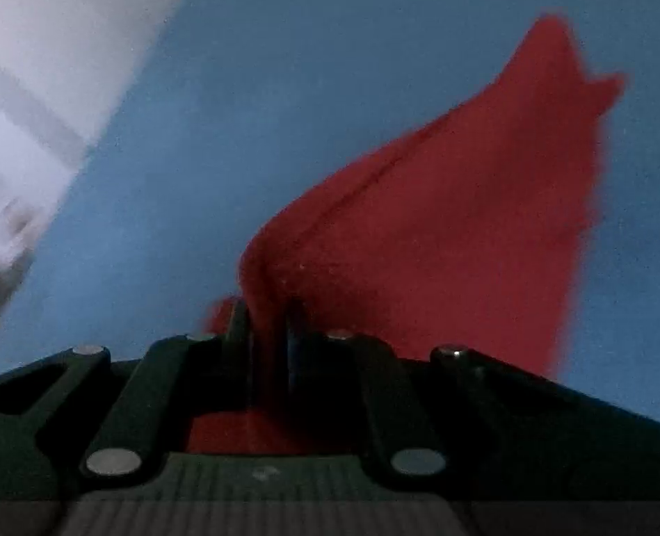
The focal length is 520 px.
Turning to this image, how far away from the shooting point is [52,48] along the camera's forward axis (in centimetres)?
107.5

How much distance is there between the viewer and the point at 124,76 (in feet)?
4.163

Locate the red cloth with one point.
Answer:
(466, 207)

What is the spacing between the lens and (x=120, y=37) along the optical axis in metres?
1.281

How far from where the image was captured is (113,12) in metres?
1.271

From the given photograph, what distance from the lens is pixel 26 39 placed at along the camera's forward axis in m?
1.009

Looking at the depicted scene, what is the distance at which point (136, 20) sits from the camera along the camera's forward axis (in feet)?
4.410
